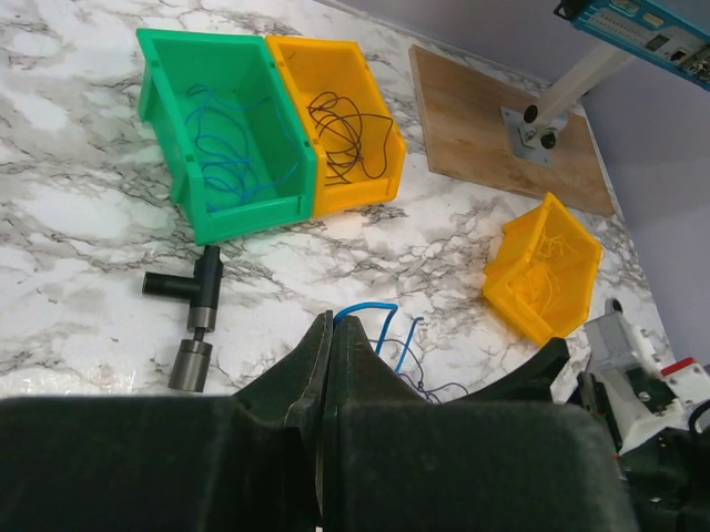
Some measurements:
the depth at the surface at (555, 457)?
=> Around 3.0 centimeters.
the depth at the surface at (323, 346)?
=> Around 10.9 centimeters.
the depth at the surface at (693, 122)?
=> Around 78.1 centimeters.
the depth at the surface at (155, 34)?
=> Around 36.4 centimeters.
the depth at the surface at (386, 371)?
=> Around 9.4 centimeters.
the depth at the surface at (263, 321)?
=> Around 41.6 centimeters.
